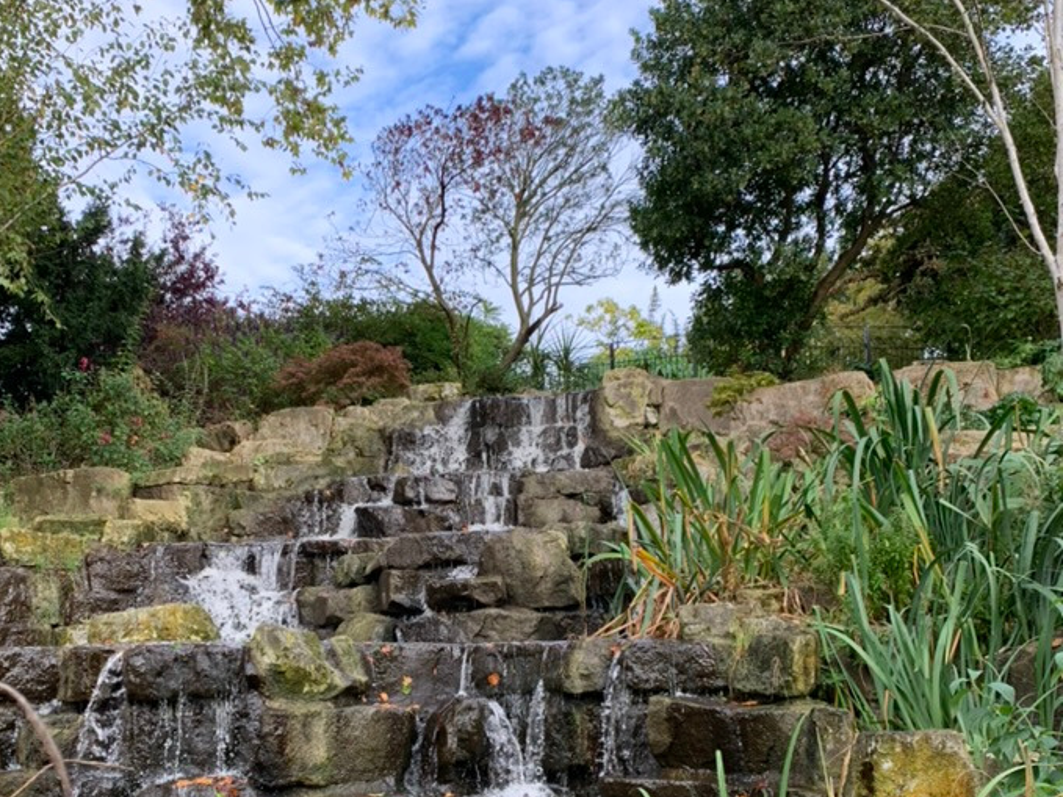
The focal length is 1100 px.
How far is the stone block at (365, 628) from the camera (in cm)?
752.3
